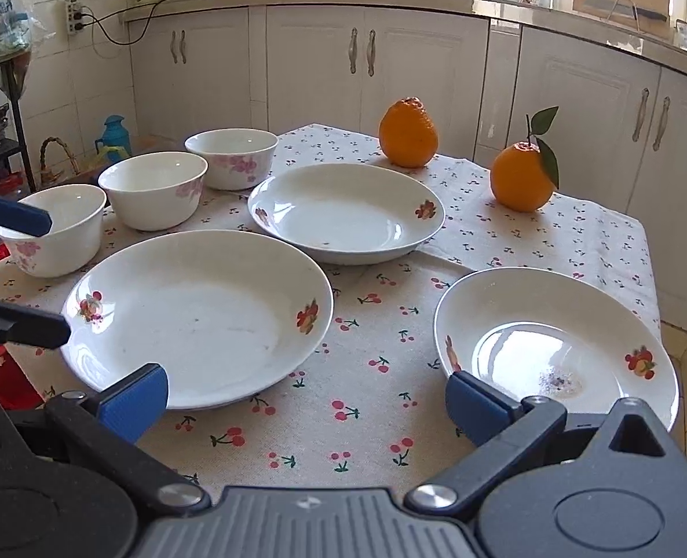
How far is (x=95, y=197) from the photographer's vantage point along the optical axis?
1.124 ft

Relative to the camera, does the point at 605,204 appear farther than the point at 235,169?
Yes

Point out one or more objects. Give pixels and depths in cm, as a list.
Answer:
- cherry-print tablecloth (369, 395): 25.1 cm

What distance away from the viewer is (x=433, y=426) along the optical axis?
0.233 metres

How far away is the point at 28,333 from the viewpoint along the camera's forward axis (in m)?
0.147

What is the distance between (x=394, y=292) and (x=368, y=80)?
3.437 feet

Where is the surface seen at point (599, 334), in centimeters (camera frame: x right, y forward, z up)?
(19.8, 28.9, -4.3)

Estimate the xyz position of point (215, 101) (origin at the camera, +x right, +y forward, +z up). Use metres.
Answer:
(-0.495, 1.542, 0.701)

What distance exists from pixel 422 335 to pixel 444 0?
0.997 meters

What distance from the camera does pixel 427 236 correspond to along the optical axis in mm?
351

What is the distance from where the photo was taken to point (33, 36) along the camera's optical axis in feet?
2.990

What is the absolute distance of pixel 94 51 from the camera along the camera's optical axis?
1.473m

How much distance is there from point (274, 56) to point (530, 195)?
115.7cm

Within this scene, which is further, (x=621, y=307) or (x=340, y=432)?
(x=621, y=307)

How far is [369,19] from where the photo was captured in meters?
1.085

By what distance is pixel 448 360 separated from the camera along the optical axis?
0.789ft

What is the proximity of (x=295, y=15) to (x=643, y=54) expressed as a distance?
102.5cm

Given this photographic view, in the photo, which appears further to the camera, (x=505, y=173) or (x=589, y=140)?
(x=589, y=140)
